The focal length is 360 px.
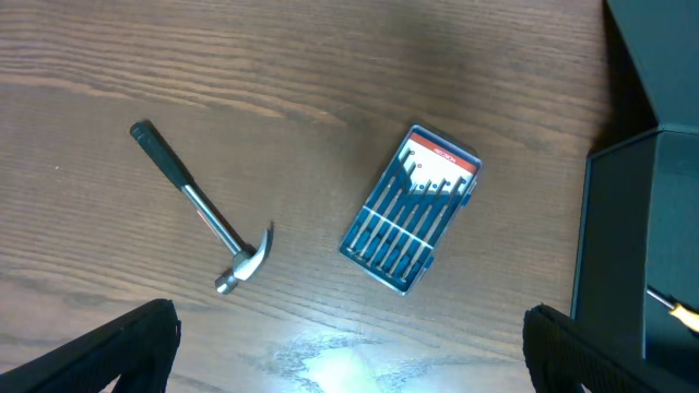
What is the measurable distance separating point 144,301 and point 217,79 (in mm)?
220

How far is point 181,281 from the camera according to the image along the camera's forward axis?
32.1cm

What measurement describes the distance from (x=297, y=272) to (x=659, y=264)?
30.2 centimetres

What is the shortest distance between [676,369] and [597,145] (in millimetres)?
188

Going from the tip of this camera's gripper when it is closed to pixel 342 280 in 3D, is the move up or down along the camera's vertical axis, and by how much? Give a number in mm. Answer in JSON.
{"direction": "down", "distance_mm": 39}

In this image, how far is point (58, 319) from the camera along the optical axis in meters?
0.325

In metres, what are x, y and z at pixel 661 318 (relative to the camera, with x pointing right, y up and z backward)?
(0.250, -0.098, -0.284)

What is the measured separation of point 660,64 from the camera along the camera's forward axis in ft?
0.851

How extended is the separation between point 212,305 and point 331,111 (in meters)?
0.206

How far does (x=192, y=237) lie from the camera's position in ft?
1.066

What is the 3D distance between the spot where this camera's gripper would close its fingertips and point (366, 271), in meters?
0.200

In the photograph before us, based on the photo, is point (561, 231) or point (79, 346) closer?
point (79, 346)

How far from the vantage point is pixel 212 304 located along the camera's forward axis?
0.316 m

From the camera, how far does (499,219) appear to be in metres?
0.307

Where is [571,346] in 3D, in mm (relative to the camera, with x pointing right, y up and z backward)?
(47, -32, -74)

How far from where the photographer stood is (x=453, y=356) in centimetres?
29.5

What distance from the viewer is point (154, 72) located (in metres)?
0.351

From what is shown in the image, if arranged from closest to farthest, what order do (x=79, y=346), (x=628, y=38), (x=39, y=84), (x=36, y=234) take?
(x=79, y=346), (x=628, y=38), (x=36, y=234), (x=39, y=84)

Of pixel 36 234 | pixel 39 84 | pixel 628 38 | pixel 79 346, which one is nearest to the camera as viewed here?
pixel 79 346

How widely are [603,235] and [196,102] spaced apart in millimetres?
372

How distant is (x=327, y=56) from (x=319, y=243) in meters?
0.178

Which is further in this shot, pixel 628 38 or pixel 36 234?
pixel 36 234

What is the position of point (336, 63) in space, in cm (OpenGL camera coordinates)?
(-1.4, 12.7, -33.8)

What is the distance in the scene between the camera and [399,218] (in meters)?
0.304

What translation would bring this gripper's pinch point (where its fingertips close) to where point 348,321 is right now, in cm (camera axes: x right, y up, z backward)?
(-0.2, -7.3, -21.0)

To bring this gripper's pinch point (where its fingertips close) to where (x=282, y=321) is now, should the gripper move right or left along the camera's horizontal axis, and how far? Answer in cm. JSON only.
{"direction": "left", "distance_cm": 6.0}

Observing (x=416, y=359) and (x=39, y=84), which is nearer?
(x=416, y=359)
